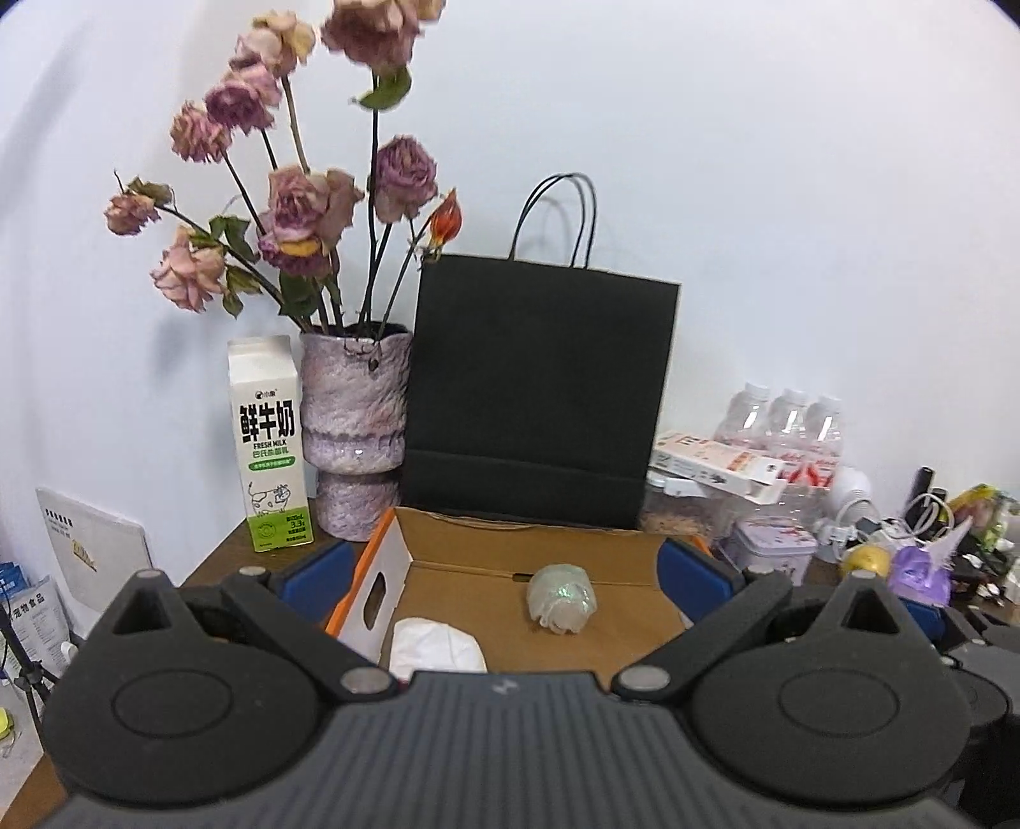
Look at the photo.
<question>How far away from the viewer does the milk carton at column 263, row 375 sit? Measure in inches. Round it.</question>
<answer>around 17 in</answer>
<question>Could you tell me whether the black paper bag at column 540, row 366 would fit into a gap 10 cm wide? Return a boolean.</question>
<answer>false</answer>
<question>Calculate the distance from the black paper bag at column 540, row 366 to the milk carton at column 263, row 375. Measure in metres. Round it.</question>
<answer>around 0.28 m</answer>
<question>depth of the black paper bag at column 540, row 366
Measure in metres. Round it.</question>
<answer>around 0.46 m</answer>
